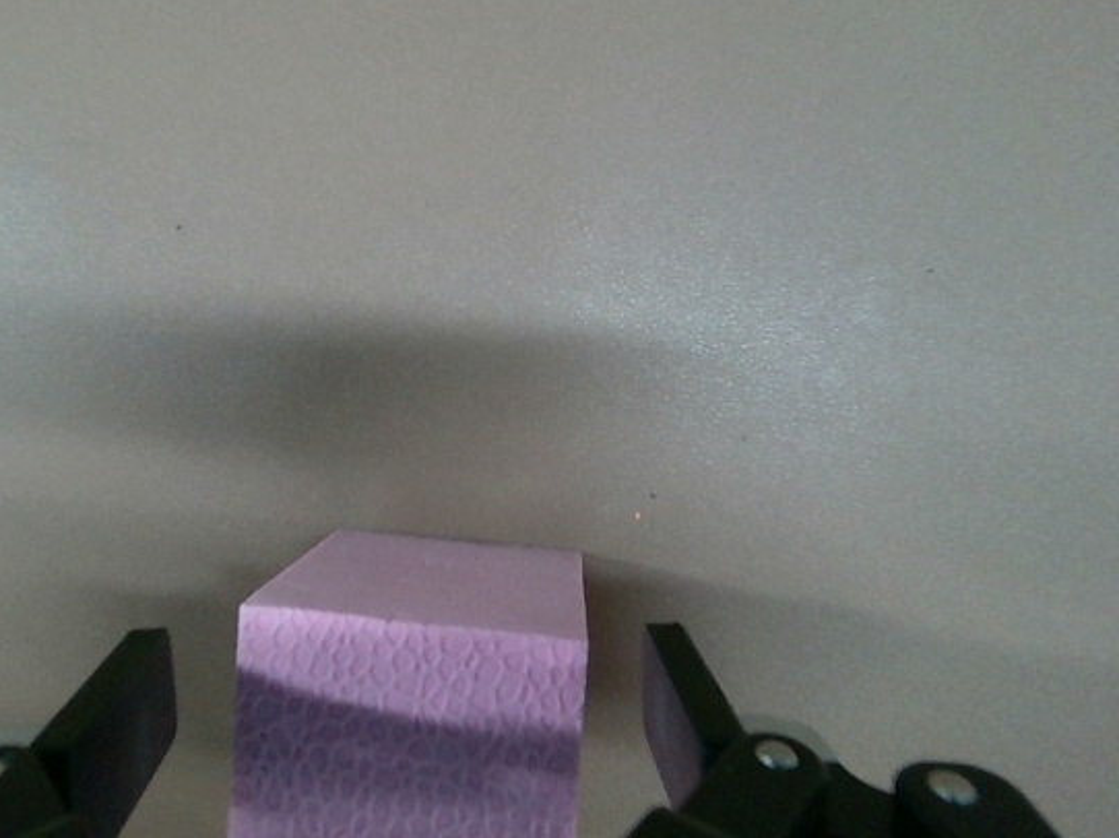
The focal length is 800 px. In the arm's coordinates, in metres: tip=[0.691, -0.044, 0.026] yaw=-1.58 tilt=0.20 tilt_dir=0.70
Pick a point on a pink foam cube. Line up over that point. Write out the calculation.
Pink foam cube: at (413, 684)
Spot straight below the gripper: (410, 636)
Error right in the image ~ 0.006 m
Error up in the image ~ 0.001 m
Image right, in the arm's axes = (cos(yaw), sin(yaw)) = (cos(-1.58), sin(-1.58)) = (-0.009, -1.000)
Image up, in the arm's axes = (-sin(yaw), cos(yaw)) = (1.000, -0.009)
Move = error right * image right + error up * image up = 0.006 * (-0.009, -1.000) + 0.001 * (1.000, -0.009) = (0.001, -0.006) m
Target = tip + move = (0.691, -0.044) + (0.001, -0.006) = (0.692, -0.050) m
Distance to move = sqrt(0.001**2 + (-0.006)**2) = 0.006 m
Lined up before the move (within 0.02 m)? 0.006 < 0.02, so yes
